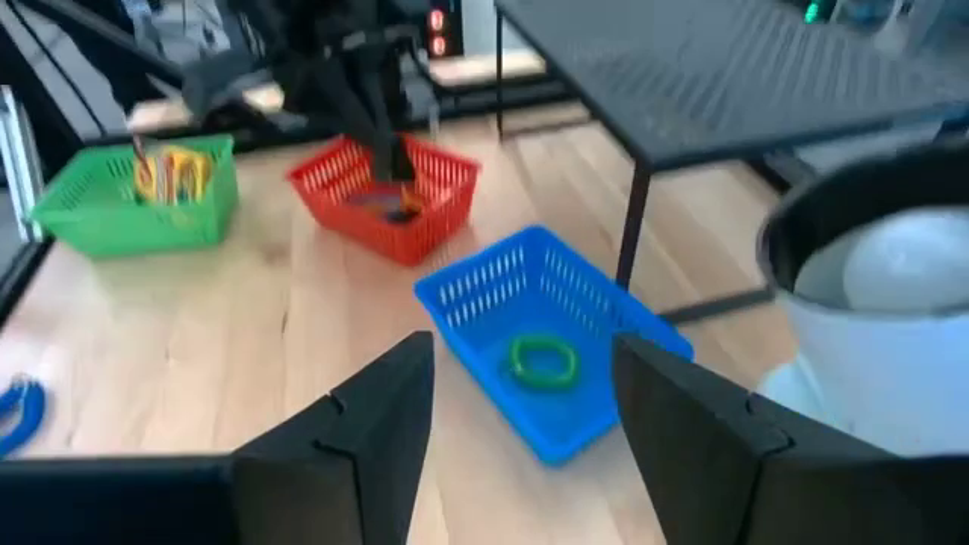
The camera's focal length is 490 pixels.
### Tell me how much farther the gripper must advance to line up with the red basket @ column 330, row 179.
~0.391 meters.

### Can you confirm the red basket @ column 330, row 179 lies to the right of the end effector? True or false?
False.

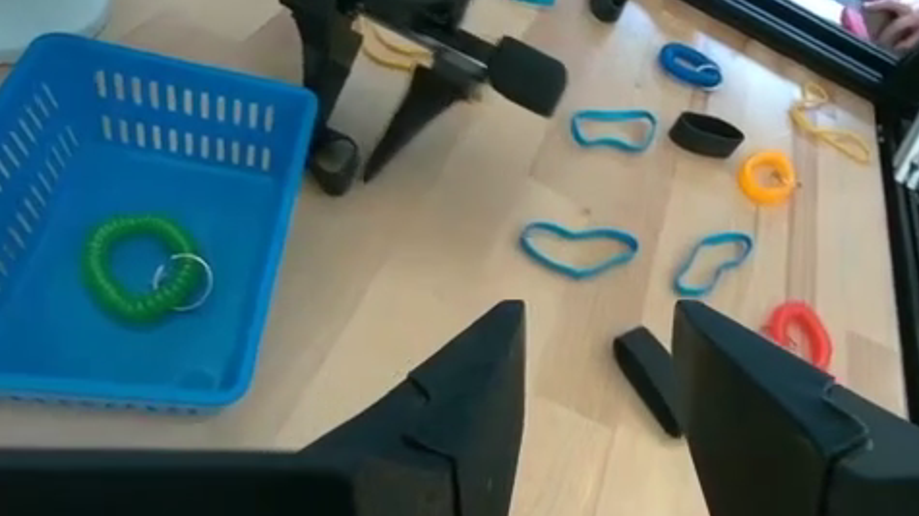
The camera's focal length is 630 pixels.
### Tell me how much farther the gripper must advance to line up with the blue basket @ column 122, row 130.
~0.194 meters.

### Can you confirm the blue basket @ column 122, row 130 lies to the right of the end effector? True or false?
False.

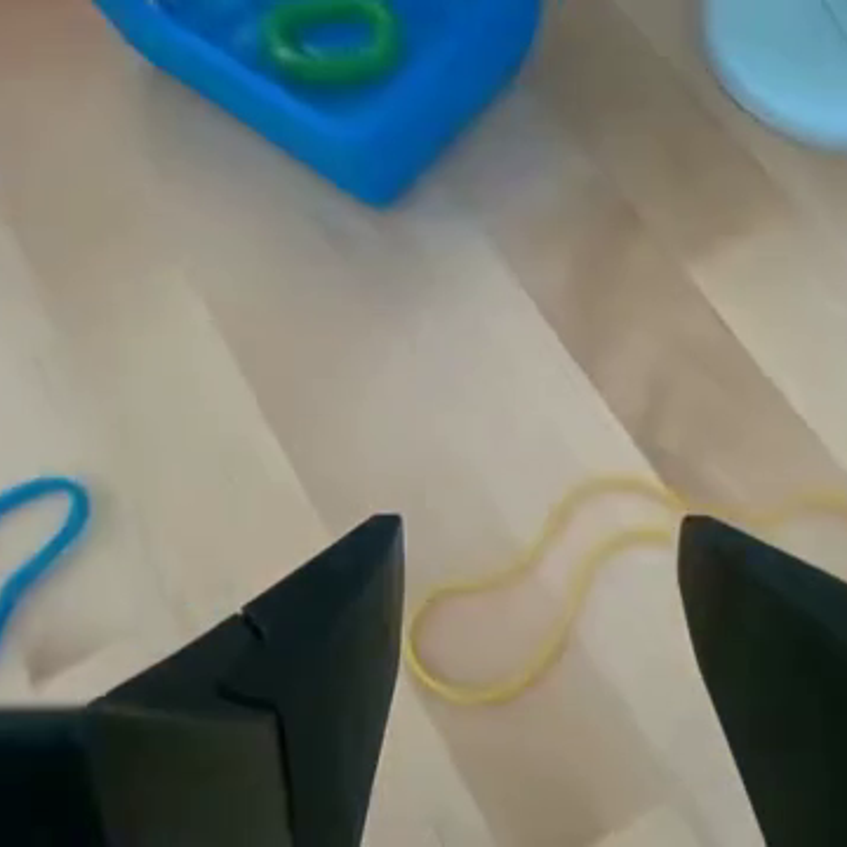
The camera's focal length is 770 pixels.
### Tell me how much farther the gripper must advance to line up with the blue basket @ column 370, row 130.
~0.130 meters.

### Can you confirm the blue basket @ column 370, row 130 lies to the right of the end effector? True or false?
False.

